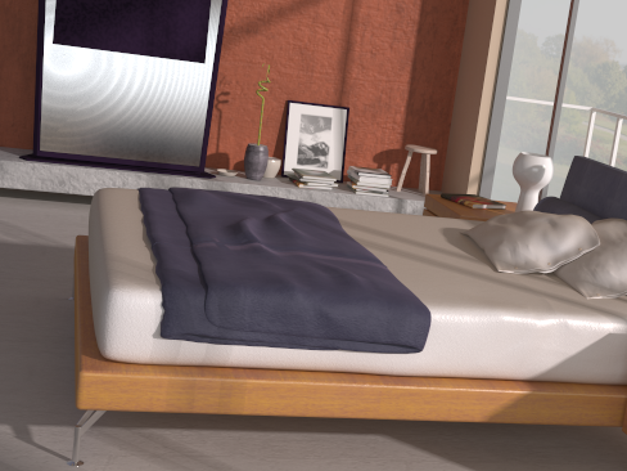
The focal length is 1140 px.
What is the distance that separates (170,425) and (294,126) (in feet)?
14.9

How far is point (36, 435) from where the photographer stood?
12.6 ft

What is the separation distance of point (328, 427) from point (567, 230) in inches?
51.7

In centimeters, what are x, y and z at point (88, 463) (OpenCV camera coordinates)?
(-70, 72, 367)

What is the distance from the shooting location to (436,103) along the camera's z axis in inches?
337

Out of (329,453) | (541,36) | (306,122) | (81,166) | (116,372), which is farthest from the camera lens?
(541,36)

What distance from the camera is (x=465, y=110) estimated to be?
8313 millimetres

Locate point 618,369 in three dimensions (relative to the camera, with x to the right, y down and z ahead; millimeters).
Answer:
(1106, 488, 4042)

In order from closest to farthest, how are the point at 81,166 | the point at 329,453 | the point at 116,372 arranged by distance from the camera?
the point at 116,372, the point at 329,453, the point at 81,166

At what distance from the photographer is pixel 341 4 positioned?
826 cm

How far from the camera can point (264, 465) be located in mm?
3806

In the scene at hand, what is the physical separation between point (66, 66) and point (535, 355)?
14.9 feet

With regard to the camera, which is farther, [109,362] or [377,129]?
[377,129]

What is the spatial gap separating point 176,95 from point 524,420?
174 inches

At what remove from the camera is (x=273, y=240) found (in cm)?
445

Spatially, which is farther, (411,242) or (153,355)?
(411,242)

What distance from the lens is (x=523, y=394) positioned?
3.92 meters

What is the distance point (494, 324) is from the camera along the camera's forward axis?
3.91 m

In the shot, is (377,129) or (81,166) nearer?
(81,166)

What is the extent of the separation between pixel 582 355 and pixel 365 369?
799 mm

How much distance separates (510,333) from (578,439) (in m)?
0.74

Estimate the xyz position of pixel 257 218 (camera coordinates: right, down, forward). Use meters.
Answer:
(-0.23, -0.07, 4.81)

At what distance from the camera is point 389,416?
3834 mm
